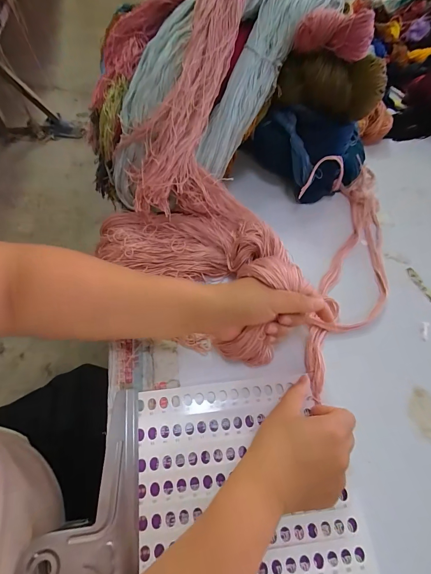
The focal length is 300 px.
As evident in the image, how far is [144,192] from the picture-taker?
0.396 metres

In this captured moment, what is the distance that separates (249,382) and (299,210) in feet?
0.963

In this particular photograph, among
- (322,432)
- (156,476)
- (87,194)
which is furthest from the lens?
(87,194)

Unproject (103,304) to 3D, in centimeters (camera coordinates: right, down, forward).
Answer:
(-11.4, 1.8, 30.6)

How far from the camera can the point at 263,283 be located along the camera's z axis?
312 mm

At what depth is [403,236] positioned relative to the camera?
19.22 inches

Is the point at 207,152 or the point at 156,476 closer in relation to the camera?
the point at 156,476

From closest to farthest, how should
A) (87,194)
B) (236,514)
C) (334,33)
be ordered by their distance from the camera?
(236,514)
(334,33)
(87,194)

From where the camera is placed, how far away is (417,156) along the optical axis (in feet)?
1.839

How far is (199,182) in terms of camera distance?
40.8 centimetres

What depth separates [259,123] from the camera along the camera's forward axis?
1.509ft

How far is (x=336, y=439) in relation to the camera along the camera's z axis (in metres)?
0.269

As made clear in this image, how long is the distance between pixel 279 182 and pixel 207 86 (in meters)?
0.191

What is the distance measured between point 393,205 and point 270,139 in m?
0.237

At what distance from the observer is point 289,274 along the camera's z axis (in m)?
0.324

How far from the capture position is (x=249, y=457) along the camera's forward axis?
0.906 feet

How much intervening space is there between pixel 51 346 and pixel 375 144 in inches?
40.06

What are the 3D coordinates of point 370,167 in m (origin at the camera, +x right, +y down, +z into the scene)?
(0.272, -0.209, 0.527)

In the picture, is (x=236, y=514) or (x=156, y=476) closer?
(x=236, y=514)

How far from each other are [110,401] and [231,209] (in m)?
0.287

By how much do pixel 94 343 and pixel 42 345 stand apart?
0.157m

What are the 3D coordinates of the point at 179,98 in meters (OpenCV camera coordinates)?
(-0.043, -0.227, 0.362)
